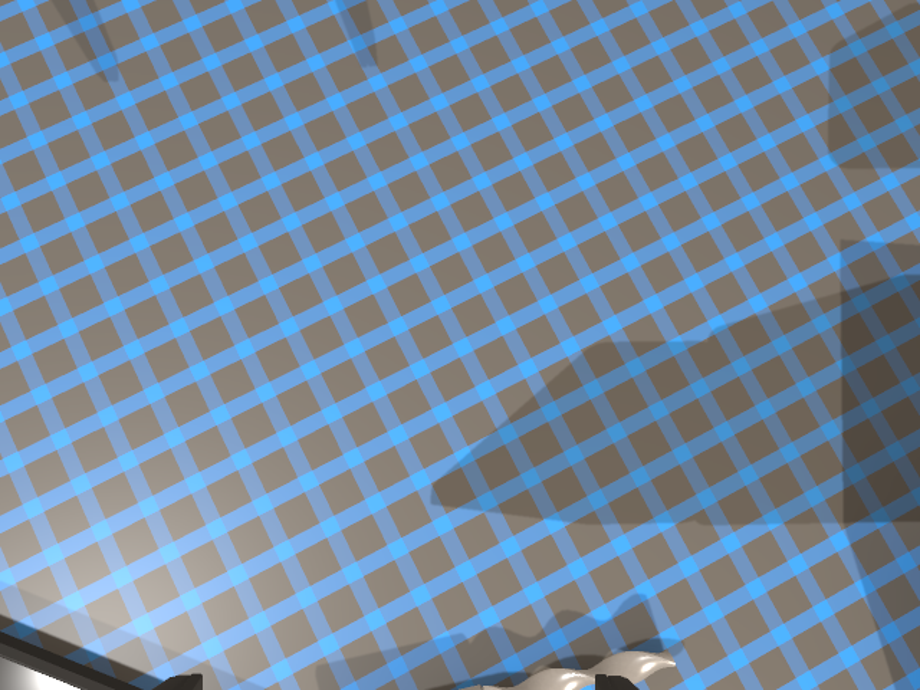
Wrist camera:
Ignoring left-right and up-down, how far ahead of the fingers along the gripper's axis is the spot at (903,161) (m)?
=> Roughly 0.096 m.
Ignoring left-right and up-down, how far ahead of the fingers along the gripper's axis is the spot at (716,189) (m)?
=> Roughly 0.092 m.
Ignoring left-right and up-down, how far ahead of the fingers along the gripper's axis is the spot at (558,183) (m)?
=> Roughly 0.091 m.
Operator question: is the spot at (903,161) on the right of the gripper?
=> Yes
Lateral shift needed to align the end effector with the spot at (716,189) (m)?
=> Probably 0.081 m to the right.
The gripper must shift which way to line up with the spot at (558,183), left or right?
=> Easy: right.
